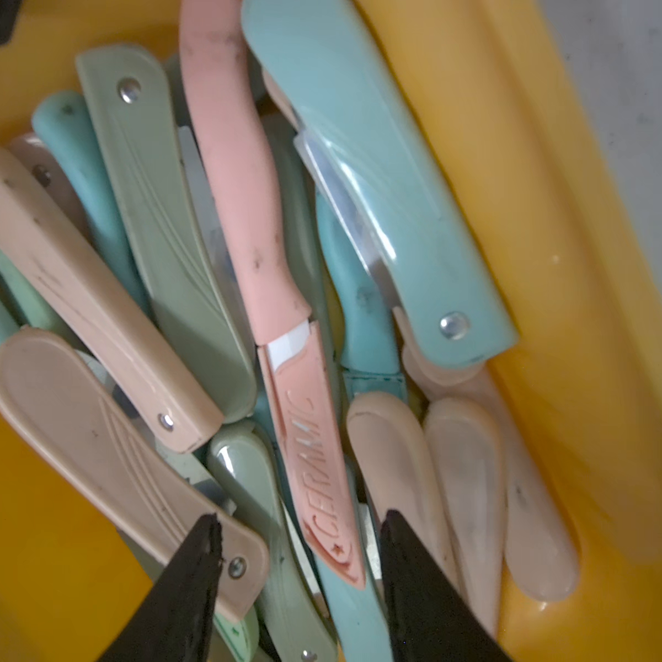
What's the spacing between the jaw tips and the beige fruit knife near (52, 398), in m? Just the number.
0.074
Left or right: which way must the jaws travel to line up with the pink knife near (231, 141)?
left
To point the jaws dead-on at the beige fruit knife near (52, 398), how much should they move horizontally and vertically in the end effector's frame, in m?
0.067 left, then 0.026 up
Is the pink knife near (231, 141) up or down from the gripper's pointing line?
up
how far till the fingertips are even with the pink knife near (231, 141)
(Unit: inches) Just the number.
1.8
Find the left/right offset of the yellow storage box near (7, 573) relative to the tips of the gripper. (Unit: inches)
3.2 left
